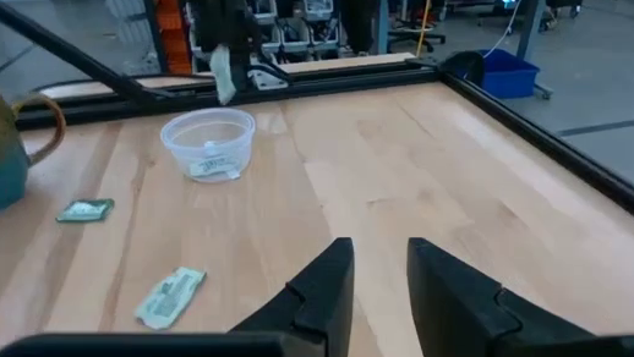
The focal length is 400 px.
Of the surface at (135, 99) and the surface at (29, 291), the lower depth value goes to the surface at (29, 291).
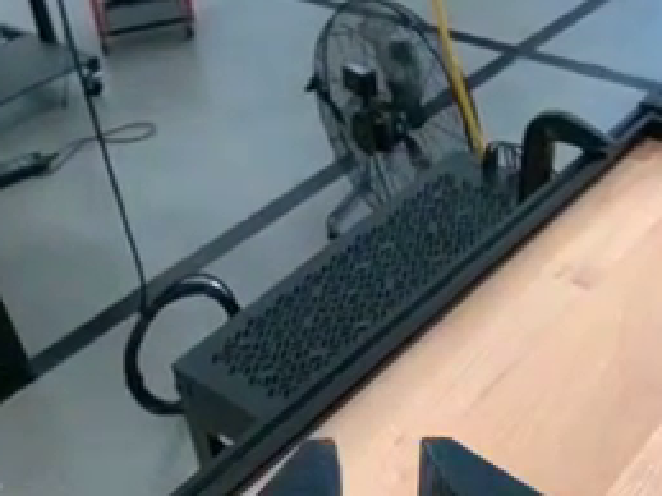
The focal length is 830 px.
Of the surface at (550, 233) and the surface at (279, 167), the lower depth value goes to the surface at (550, 233).
